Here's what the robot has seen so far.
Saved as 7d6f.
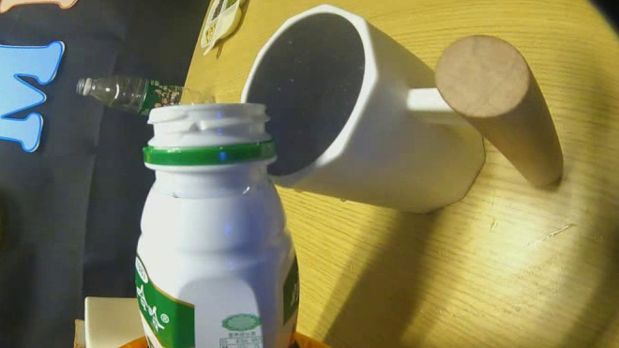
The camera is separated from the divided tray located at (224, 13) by 48cm.
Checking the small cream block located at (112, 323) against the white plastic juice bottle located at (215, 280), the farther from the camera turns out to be the small cream block.
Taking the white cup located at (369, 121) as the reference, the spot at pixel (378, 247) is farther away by 10cm.
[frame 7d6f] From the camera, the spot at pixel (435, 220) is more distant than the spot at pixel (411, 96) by 7cm.
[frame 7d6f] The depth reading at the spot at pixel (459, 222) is 15cm.
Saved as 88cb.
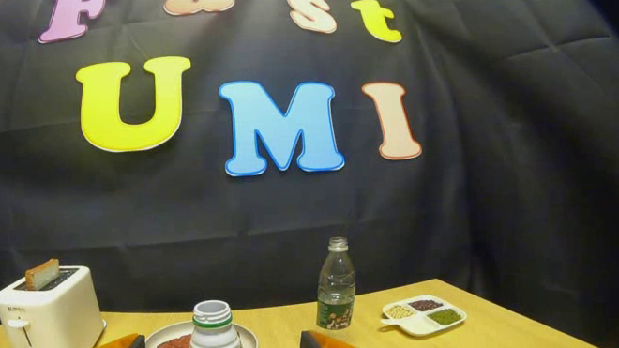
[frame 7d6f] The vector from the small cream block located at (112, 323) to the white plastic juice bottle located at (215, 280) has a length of 48cm.
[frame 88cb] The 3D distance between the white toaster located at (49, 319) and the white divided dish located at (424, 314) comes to 64cm.
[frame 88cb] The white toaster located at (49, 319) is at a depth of 26cm.
